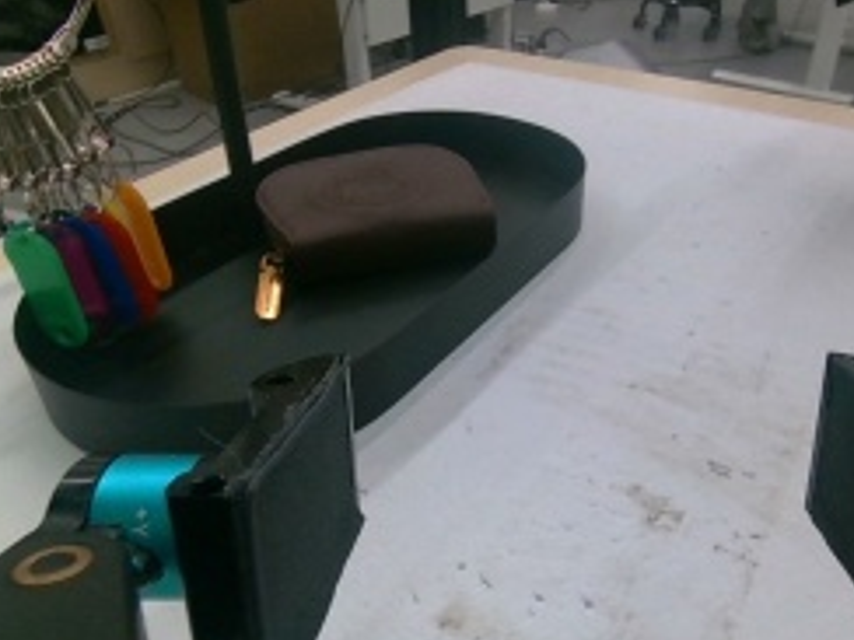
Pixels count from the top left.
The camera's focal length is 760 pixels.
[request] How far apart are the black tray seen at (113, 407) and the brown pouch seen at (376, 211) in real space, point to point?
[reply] around 15.7 centimetres
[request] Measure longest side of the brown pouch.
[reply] around 10.5 centimetres
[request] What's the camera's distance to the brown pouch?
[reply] around 35.3 centimetres
